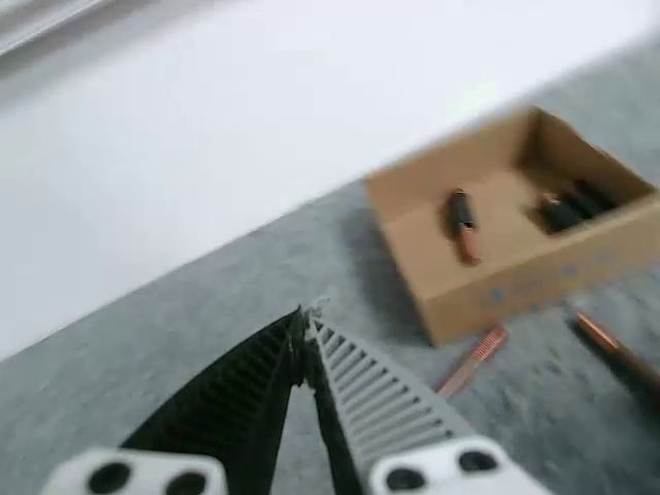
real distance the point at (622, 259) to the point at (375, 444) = 0.26 meters
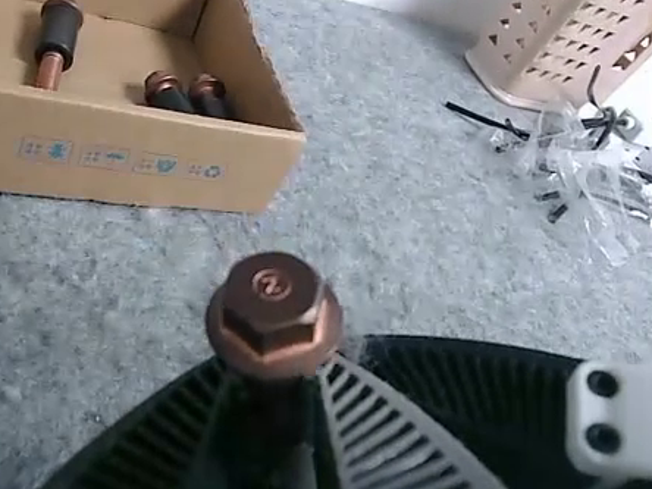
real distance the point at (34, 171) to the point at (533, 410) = 0.21 meters
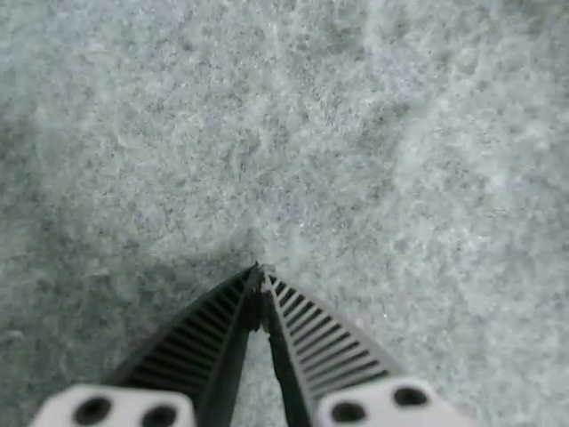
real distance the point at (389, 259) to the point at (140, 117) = 0.10 meters
